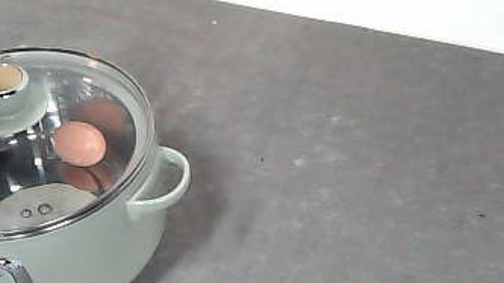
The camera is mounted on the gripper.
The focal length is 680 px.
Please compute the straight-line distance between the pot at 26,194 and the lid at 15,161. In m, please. 0.036 metres
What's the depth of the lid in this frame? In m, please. 0.682 metres
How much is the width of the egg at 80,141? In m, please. 0.052 metres
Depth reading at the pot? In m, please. 0.694 metres
